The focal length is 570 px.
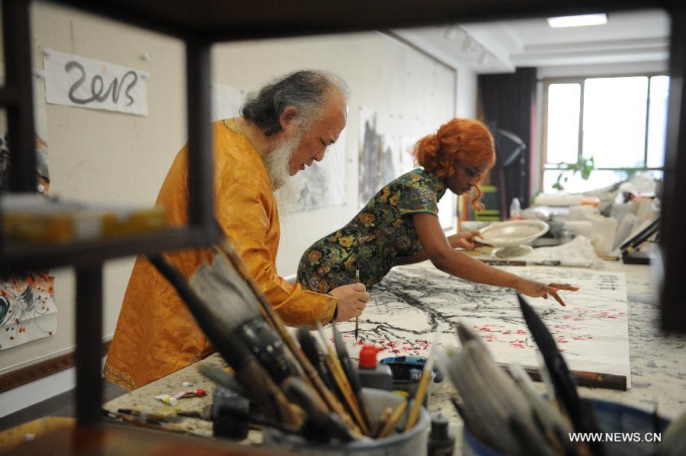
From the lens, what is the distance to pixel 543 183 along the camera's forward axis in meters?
10.9

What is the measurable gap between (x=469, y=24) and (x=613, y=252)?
2.94m

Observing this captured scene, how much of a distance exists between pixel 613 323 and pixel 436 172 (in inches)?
36.1

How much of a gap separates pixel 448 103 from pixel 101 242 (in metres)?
9.12

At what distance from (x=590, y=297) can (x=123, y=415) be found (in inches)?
66.8

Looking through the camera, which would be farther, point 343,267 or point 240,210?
point 343,267

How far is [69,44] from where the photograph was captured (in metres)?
2.73

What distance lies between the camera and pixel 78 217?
0.47m

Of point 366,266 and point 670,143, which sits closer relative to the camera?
point 670,143

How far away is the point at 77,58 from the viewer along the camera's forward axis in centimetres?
277

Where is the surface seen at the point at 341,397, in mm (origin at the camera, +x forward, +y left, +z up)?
(728, 2, -216)

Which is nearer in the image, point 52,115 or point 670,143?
point 670,143

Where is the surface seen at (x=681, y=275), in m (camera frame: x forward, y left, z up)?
(0.56, -0.33, -0.05)

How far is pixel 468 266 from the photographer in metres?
2.09

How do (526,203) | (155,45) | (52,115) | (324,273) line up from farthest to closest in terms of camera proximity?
(526,203)
(155,45)
(52,115)
(324,273)

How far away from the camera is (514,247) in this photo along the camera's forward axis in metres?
2.91

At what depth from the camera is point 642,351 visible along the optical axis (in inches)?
58.9

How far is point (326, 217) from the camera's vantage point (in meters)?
5.46

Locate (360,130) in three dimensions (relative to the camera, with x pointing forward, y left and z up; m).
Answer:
(5.86, -0.18, 1.00)

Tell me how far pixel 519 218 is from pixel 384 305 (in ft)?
7.04

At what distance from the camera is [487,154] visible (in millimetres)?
2309

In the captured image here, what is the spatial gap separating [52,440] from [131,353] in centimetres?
83

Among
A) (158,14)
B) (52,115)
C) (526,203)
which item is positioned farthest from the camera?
(526,203)
